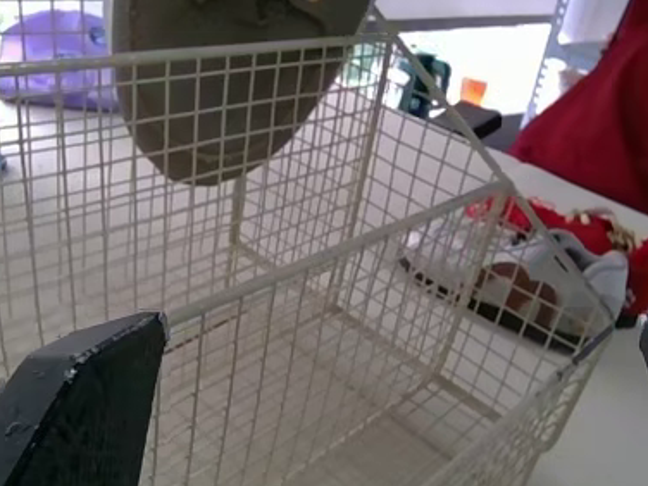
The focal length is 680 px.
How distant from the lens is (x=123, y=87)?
0.869 ft

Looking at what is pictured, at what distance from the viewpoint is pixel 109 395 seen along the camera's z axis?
3.09 inches

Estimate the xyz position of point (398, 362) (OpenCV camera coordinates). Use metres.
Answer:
(0.046, 0.073, 0.411)

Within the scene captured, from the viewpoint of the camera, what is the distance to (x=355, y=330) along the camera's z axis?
1.415 feet

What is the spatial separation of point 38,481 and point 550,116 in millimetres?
1199

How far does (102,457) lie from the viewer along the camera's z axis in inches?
2.95

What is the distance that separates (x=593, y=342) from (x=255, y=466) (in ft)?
0.541

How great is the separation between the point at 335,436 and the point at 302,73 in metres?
0.181

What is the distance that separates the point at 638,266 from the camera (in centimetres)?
49.1

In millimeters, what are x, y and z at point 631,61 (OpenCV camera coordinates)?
(508, -300, 1129)

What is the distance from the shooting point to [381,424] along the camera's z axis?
364mm

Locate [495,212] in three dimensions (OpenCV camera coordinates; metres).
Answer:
(0.073, -0.013, 0.292)

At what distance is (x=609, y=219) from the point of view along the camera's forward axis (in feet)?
1.770

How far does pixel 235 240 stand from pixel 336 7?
18.4 centimetres

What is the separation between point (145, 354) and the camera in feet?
0.302

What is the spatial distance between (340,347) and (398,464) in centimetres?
9.1

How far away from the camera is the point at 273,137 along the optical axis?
0.321 meters

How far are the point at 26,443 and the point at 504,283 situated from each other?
0.418m
